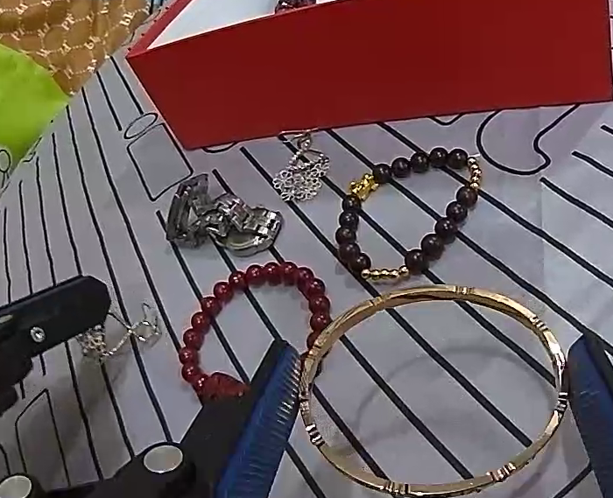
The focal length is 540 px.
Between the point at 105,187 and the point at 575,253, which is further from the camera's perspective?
the point at 105,187

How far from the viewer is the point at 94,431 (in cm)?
20.5

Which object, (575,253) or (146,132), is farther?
(146,132)

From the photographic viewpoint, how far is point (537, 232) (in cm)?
17.5

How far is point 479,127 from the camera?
218 millimetres

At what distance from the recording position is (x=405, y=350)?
171 millimetres

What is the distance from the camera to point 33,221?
0.337 m

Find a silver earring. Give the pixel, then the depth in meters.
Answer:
[121, 333], 0.234 meters

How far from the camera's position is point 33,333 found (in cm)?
17.0

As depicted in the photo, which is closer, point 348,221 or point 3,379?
point 3,379

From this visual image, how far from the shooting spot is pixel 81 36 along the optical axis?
1.796 feet

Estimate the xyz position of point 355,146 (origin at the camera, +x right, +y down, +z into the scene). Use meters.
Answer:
(0.022, -0.046, 0.244)

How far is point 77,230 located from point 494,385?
25.2 centimetres

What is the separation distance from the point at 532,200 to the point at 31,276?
27.7 centimetres

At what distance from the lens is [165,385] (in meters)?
0.205

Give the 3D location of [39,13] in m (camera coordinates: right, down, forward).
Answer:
(-0.306, -0.242, 0.503)

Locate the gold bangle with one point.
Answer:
(432, 389)

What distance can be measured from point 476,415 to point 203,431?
3.44 inches

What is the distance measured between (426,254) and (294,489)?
9.2cm
